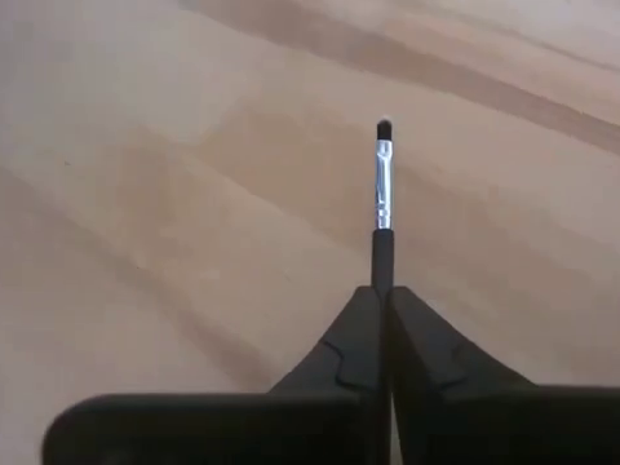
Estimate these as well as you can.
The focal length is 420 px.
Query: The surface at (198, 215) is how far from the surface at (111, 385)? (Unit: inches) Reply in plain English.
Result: approx 2.5 inches
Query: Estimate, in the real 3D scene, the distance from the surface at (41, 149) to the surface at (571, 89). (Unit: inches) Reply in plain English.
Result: About 8.8 inches, straight-line.
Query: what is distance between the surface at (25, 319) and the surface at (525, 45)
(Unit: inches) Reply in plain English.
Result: They're about 8.8 inches apart.
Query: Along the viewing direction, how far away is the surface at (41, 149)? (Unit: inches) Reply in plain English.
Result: Approximately 7.4 inches.
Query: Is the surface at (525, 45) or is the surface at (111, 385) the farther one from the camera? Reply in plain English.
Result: That would be the surface at (525, 45).
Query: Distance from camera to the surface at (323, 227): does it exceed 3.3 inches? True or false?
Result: True
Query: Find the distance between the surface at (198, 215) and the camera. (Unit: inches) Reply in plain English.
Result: It's roughly 6.3 inches from the lens.
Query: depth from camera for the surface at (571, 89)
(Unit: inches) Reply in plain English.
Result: Approximately 6.3 inches.
